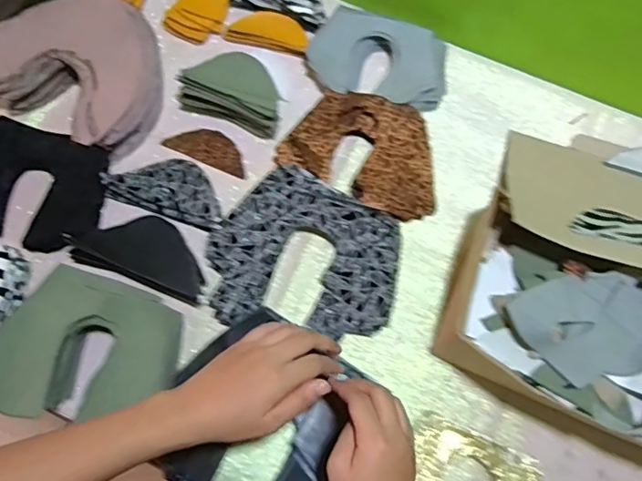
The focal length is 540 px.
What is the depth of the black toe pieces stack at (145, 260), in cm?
56.5
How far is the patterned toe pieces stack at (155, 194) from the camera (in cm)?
61.5
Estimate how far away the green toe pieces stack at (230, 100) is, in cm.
62.8
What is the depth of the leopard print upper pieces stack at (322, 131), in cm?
62.8
